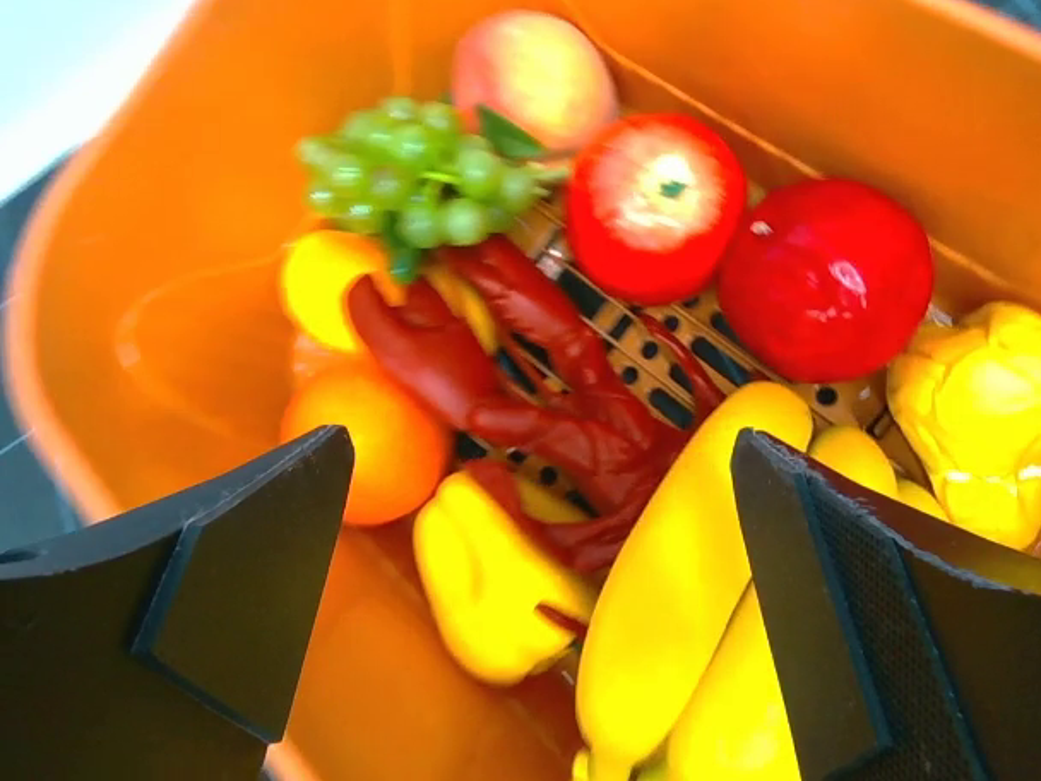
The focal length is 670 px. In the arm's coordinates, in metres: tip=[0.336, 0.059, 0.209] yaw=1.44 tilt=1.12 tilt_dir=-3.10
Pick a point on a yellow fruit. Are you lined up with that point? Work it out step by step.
Yellow fruit: at (678, 576)
Going straight down, the gripper lands at: (642, 477)
Offset right in the image: about 0.021 m
Offset up in the image: about -0.031 m
Image right, in the arm's axes = (cos(yaw), sin(yaw)) = (cos(1.44), sin(1.44)) = (0.130, 0.991)
Image up, in the arm's axes = (-sin(yaw), cos(yaw)) = (-0.991, 0.130)
Move = offset right * image right + offset up * image up = 0.021 * (0.130, 0.991) + (-0.031) * (-0.991, 0.130) = (0.033, 0.017) m
Target = tip + move = (0.336, 0.059) + (0.033, 0.017) = (0.369, 0.076) m
Length of the move = sqrt(0.033^2 + 0.017^2) = 0.037 m
Lined up (within 0.02 m)? 0.037 >= 0.02, so no
